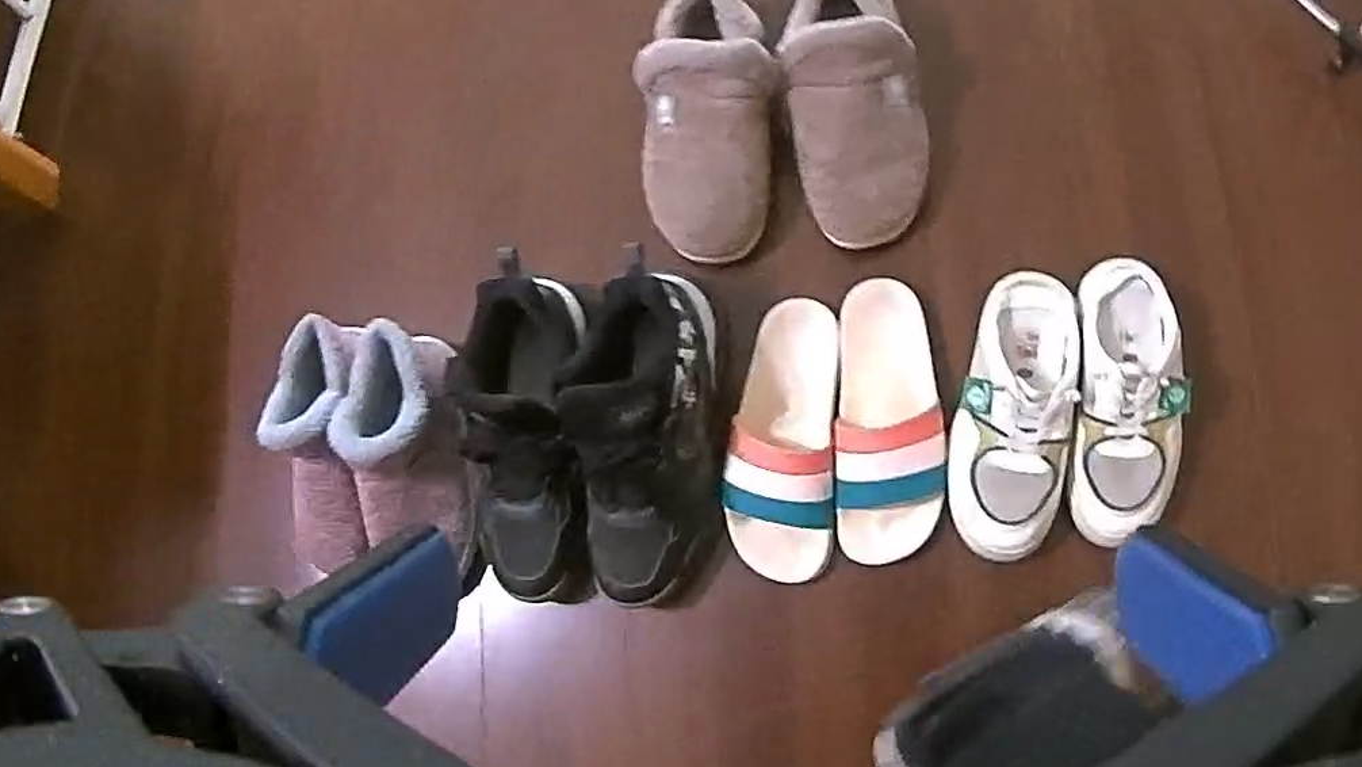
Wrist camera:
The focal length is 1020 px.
### Compared with the grey slipper near (x=848, y=53), does the black sneaker near (x=636, y=396) have more room between it and the photo's top edge?
yes

### After mirroring the image horizontally, which of the two has the smaller x coordinate, the grey slipper near (x=848, y=53) or the white sneaker near (x=1133, y=335)?
the white sneaker

### With the origin at the black sneaker near (x=636, y=396) and x increasing to the right in the image, is the grey slipper near (x=848, y=53)'s x coordinate positive or negative?
positive

### Should someone behind the camera, looking the same way, grab the white sneaker near (x=1133, y=335) with their right or left hand if they want to reach across their body?
left

